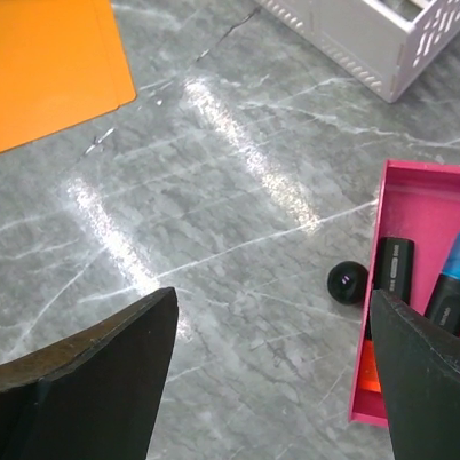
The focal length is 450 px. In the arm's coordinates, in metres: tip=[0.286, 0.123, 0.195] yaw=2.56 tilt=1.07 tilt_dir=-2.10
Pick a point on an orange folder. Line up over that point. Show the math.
Orange folder: at (15, 69)
Spot straight below the gripper: (309, 319)
Error right in the image ≈ -0.256 m
Error up in the image ≈ 0.217 m
Image right, in the arm's axes = (cos(yaw), sin(yaw)) = (cos(2.56), sin(2.56)) = (-0.836, 0.549)
Image up, in the arm's axes = (-sin(yaw), cos(yaw)) = (-0.549, -0.836)
Move = error right · image right + error up · image up = -0.256 · (-0.836, 0.549) + 0.217 · (-0.549, -0.836) = (0.095, -0.322) m
New position = tip + move = (0.286, 0.123) + (0.095, -0.322) = (0.381, -0.199) m
Distance to move = √(0.095² + (-0.322)²) = 0.336 m
Lined up already (within 0.02 m)? 0.336 ≥ 0.02, so no
